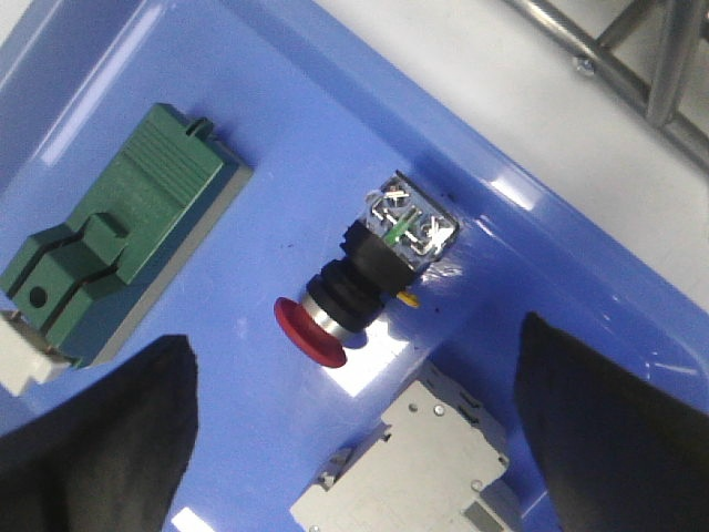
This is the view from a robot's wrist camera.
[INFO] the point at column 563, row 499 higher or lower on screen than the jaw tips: lower
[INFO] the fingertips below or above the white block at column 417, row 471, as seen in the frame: above
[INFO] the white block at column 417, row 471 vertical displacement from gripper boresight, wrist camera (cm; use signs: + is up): -6.9
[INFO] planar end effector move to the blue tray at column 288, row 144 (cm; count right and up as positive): [-2.7, 2.9]
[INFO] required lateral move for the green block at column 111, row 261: left
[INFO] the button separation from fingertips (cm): 9.0
